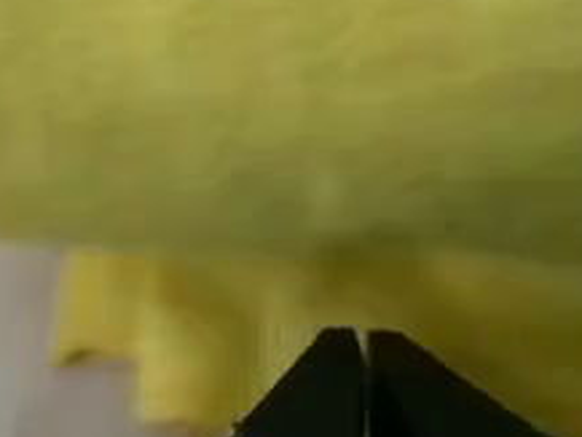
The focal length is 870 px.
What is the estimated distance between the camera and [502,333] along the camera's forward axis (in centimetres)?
11.1

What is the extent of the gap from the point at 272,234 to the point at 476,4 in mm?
31

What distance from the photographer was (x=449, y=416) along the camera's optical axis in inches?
3.11

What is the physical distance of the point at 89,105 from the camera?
84 millimetres

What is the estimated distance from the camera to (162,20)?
7.9 cm

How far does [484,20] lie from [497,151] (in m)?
0.011

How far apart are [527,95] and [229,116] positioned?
2.6 cm

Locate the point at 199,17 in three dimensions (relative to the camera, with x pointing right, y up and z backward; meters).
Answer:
(-0.008, 0.018, -0.078)

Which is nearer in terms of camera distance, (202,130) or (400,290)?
(202,130)

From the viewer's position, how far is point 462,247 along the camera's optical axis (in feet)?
0.279

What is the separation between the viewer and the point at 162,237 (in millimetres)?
94

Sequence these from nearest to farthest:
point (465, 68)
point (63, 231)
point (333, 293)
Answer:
1. point (465, 68)
2. point (63, 231)
3. point (333, 293)

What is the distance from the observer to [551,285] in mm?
106

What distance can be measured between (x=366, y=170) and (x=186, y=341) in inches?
2.27

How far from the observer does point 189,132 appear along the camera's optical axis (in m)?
0.082

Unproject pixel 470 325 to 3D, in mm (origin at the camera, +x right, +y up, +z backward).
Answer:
(23, -14, -112)

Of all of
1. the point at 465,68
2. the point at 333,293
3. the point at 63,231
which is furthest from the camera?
the point at 333,293

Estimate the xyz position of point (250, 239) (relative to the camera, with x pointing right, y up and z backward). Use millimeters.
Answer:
(-4, -2, -91)

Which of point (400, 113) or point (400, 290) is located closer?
point (400, 113)

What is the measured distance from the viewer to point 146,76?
0.081 meters

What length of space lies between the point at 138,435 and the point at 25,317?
32 millimetres

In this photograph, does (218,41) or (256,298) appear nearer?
(218,41)

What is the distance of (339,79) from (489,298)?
0.047 m
